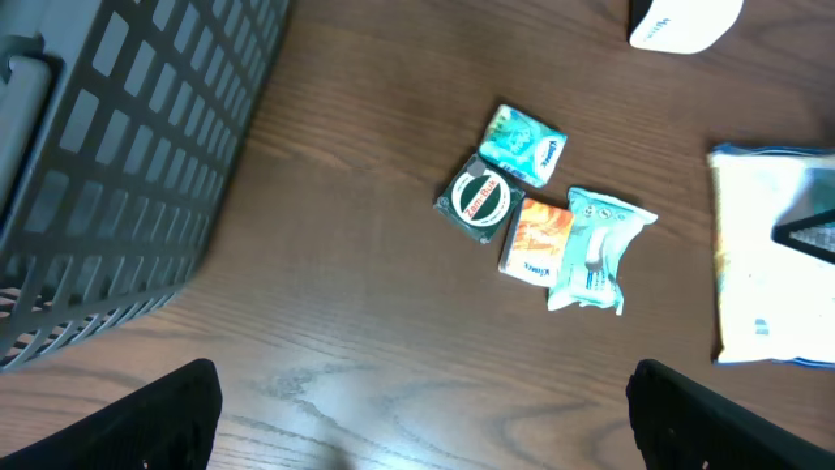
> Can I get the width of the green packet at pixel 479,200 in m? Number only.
0.062
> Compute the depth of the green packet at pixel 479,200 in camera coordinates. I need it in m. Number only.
0.403
